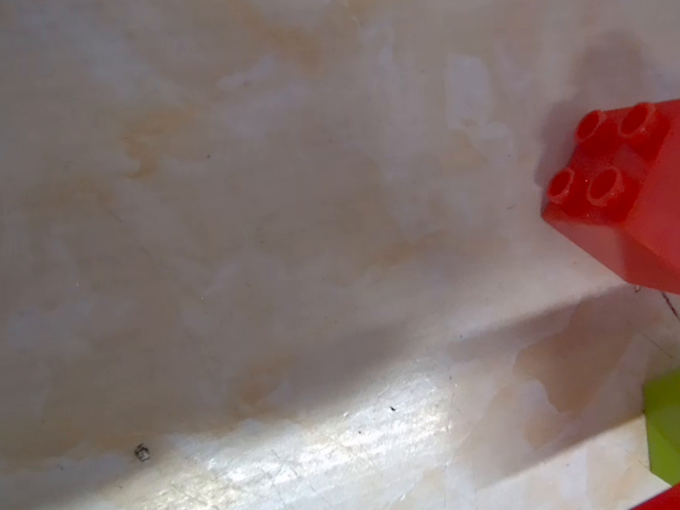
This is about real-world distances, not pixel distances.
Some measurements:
Operator: What is the Euclidean distance between the spot at <457, 298> and the spot at <362, 190>?
Robot: 3.8 cm
Operator: Estimate depth: the spot at <675, 225>.
Robot: 11.6 cm
Operator: If I'm looking through this camera, how far away is the spot at <483, 310>?
Robot: 14.1 cm
Operator: Tell me how far into the scene the spot at <257, 70> sits, measured from the camera.
Robot: 12.0 cm
Operator: i need the depth for the spot at <362, 190>
Robot: 12.8 cm
Operator: At what distance from the camera does the spot at <457, 298> appear?
Robot: 13.8 cm
Operator: How far is the spot at <346, 95> from where the picture was taken?
Robot: 12.5 cm
